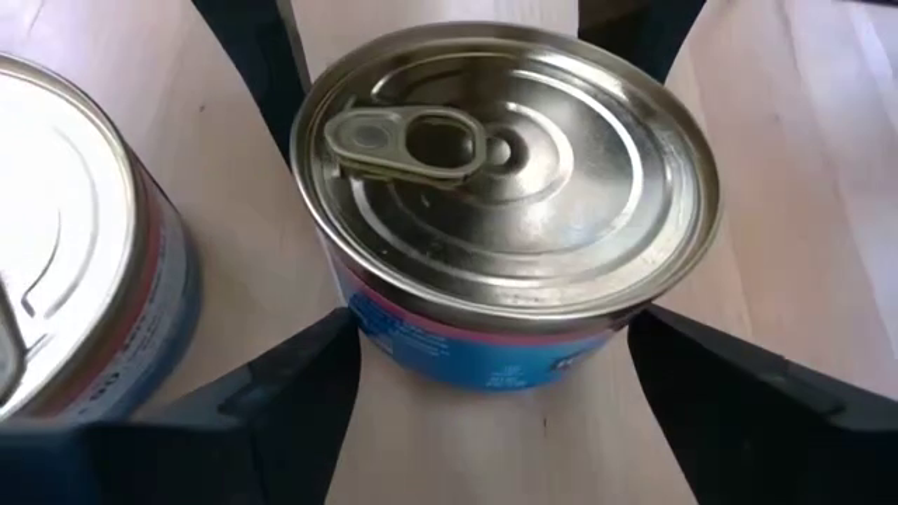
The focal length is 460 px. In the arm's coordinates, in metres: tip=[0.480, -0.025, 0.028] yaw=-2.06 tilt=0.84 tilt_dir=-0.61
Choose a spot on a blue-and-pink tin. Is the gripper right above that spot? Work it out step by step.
Blue-and-pink tin: at (507, 211)
Where the gripper would land: (490, 330)
Gap right in the image: about -0.003 m
Gap up in the image: about 0.016 m
Image right, in the arm's axes = (cos(yaw), sin(yaw)) = (cos(-2.06), sin(-2.06)) = (-0.470, -0.883)
Image up, in the arm's axes = (-sin(yaw), cos(yaw)) = (0.883, -0.470)
Move = gap right * image right + gap up * image up = -0.003 * (-0.470, -0.883) + 0.016 * (0.883, -0.470) = (0.016, -0.005) m
New position = tip + move = (0.480, -0.025) + (0.016, -0.005) = (0.496, -0.030) m
Length of the move = sqrt(0.016^2 + (-0.005)^2) = 0.017 m
Lined up (within 0.02 m)? 0.017 < 0.02, so yes
